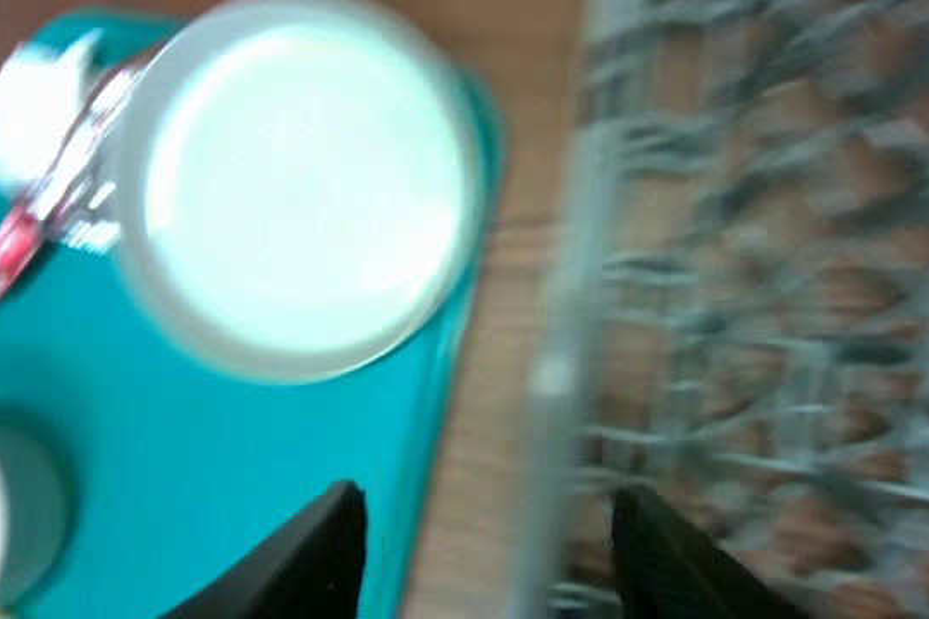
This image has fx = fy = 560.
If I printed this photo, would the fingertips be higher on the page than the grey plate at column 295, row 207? No.
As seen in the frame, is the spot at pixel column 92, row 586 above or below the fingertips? Below.
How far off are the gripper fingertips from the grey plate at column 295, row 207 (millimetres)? Approx. 239 millimetres.
